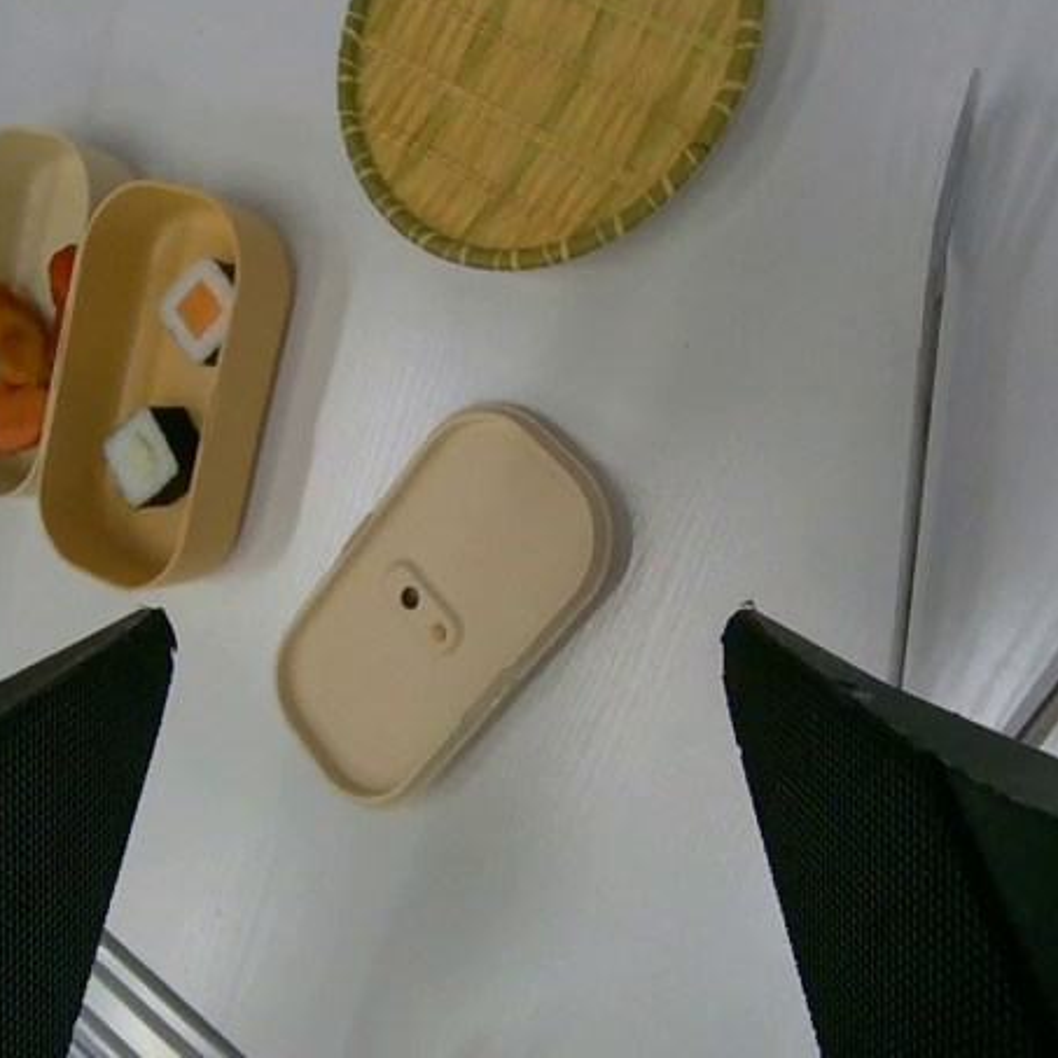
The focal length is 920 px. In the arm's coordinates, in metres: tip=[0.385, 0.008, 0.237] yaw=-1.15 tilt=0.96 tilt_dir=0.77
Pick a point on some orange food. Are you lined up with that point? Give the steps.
Orange food: pixel (15, 332)
Spot straight below the gripper: (706, 562)
Gap right in the picture: about -0.360 m
Gap up in the picture: about 0.113 m
Picture right, in the arm's axes = (cos(yaw), sin(yaw)) = (cos(-1.15), sin(-1.15)) = (0.408, -0.913)
Picture up, in the arm's axes = (-sin(yaw), cos(yaw)) = (0.913, 0.408)
Move = gap right * picture right + gap up * picture up = -0.360 * (0.408, -0.913) + 0.113 * (0.913, 0.408) = (-0.044, 0.375) m
New position = tip + move = (0.385, 0.008) + (-0.044, 0.375) = (0.341, 0.383) m
Distance to move = sqrt((-0.044)^2 + 0.375^2) = 0.378 m
Lined up (within 0.02 m)? 0.378 >= 0.02, so no
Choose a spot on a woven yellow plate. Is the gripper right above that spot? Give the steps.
Woven yellow plate: pixel (540, 87)
Spot straight below the gripper: (706, 562)
Gap right in the picture: about -0.063 m
Gap up in the picture: about 0.189 m
Picture right, in the arm's axes = (cos(yaw), sin(yaw)) = (cos(-1.15), sin(-1.15)) = (0.408, -0.913)
Picture up, in the arm's axes = (-sin(yaw), cos(yaw)) = (0.913, 0.408)
Move = gap right * picture right + gap up * picture up = -0.063 * (0.408, -0.913) + 0.189 * (0.913, 0.408) = (0.147, 0.135) m
New position = tip + move = (0.385, 0.008) + (0.147, 0.135) = (0.532, 0.143) m
Distance to move = sqrt(0.147^2 + 0.135^2) = 0.200 m
Lined up (within 0.02 m)? 0.200 >= 0.02, so no
